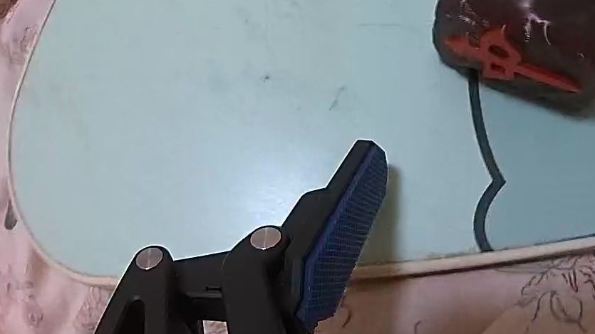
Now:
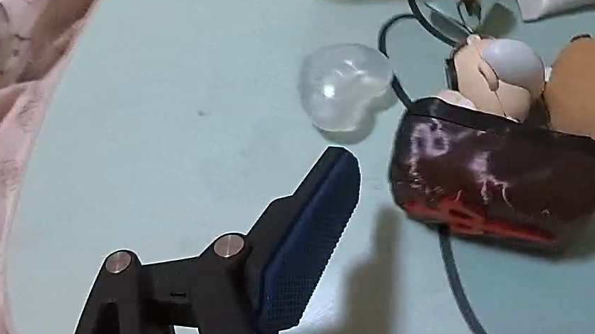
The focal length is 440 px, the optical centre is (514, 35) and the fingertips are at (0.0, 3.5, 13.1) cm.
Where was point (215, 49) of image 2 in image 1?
out of view
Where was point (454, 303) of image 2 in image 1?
[477, 148]
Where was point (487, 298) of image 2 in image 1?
[507, 147]
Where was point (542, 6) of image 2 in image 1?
out of view
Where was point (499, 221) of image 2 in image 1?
[532, 64]
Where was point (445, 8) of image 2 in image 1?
out of view
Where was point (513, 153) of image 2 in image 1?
out of view
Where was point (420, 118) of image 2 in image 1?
out of view
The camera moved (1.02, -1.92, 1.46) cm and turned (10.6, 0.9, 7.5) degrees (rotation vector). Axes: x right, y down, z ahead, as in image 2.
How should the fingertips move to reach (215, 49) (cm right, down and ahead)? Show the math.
In image 1: out of view, so can't triangulate
Depth by eye ≈ 16.7 cm
Right of the camera ≈ -13.6 cm
Down from the camera ≈ 0.7 cm
Offset = (right, down, depth) − fingertips = (-13.6, 0.7, 16.7) − (0.0, 3.5, 13.1) = (-13.6, -2.8, 3.6) cm
Would the fingertips close on that exact spot? no
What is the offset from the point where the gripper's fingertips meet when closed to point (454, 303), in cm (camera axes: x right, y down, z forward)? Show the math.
In image 1: (477, 148)
Lens distortion: too large to triangulate
Depth by eye ≈ 11.5 cm
Right of the camera ≈ -1.8 cm
Down from the camera ≈ 8.2 cm
Offset = (right, down, depth) − fingertips = (-1.8, 8.2, 11.5) − (0.0, 3.5, 13.1) = (-1.8, 4.7, -1.6) cm
Would the fingertips close on that exact spot? no
